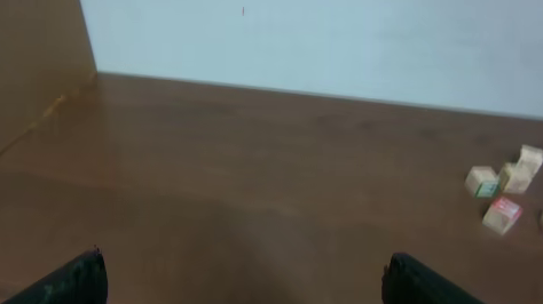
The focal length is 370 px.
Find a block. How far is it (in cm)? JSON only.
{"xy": [481, 181], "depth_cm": 53.3}
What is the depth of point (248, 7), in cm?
69.6
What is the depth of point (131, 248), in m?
0.473
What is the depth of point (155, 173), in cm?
59.1
